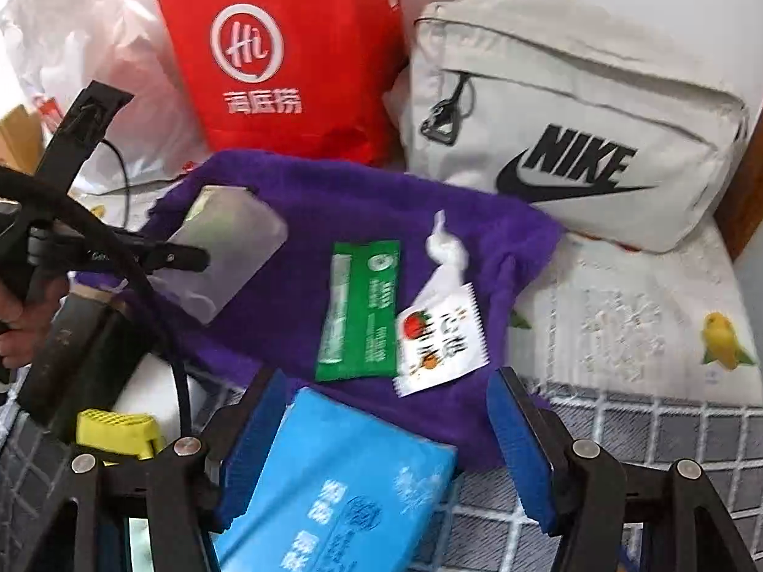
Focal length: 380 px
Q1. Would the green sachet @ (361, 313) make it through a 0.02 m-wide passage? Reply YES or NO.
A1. NO

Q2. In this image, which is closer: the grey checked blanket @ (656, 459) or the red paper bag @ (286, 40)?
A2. The grey checked blanket

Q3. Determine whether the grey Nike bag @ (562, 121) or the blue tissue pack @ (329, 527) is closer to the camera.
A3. The blue tissue pack

